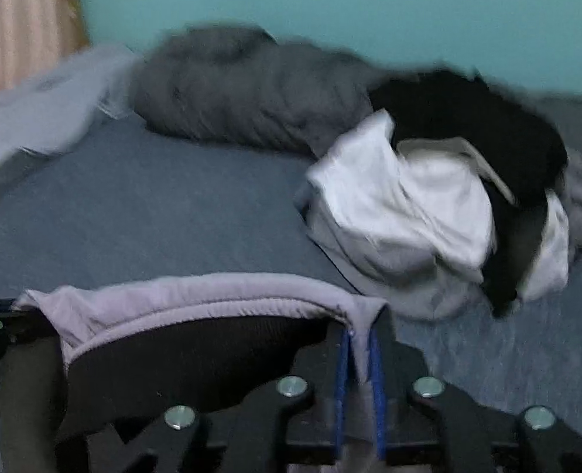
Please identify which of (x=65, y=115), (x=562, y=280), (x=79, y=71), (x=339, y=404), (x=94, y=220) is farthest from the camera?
(x=79, y=71)

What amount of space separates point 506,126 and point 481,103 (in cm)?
7.5

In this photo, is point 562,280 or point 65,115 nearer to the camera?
point 562,280

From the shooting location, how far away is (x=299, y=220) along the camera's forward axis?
629 millimetres

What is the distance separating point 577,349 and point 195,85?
93.6 cm

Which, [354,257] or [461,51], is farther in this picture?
[461,51]

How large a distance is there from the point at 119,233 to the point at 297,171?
1.254 feet

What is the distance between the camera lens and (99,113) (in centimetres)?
100.6

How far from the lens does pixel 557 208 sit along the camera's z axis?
0.415 m

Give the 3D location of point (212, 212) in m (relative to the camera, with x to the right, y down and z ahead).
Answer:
(-0.147, -0.044, 0.663)

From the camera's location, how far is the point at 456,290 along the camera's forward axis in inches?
18.02

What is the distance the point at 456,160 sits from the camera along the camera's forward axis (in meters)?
0.438

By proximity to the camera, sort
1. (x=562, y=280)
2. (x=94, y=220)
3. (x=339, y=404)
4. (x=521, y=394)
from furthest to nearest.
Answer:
(x=94, y=220)
(x=562, y=280)
(x=521, y=394)
(x=339, y=404)

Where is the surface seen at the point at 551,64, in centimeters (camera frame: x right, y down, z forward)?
(63.8, -44.3, 65.7)

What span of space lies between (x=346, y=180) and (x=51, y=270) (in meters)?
0.573

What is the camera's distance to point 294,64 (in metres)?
0.768

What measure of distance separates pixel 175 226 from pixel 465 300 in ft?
1.663

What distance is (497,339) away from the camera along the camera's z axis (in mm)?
417

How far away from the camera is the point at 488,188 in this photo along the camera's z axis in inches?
16.73

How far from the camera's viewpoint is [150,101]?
32.80 inches

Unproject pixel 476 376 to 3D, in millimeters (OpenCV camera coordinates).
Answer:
(225, 180, 384)

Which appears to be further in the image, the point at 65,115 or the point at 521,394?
the point at 65,115

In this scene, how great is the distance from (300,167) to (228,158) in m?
0.176
